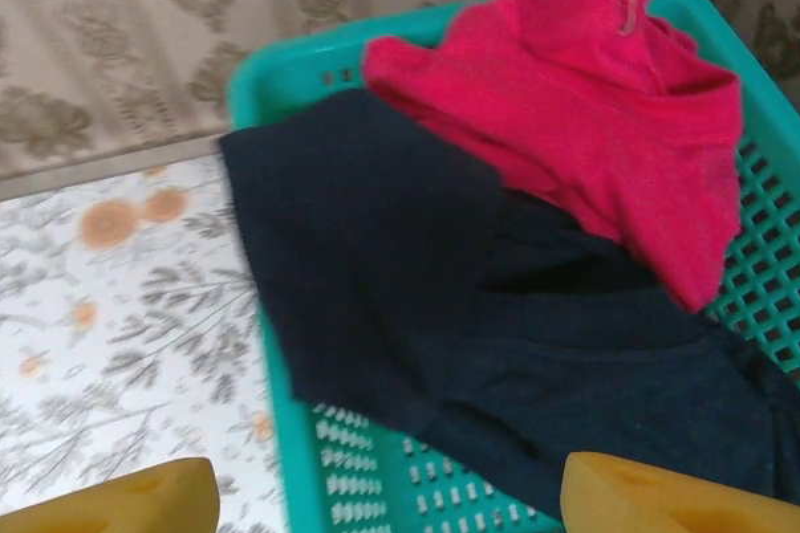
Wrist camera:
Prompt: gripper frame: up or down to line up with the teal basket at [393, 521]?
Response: down

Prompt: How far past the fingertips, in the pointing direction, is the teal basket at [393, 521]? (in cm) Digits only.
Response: 11.8

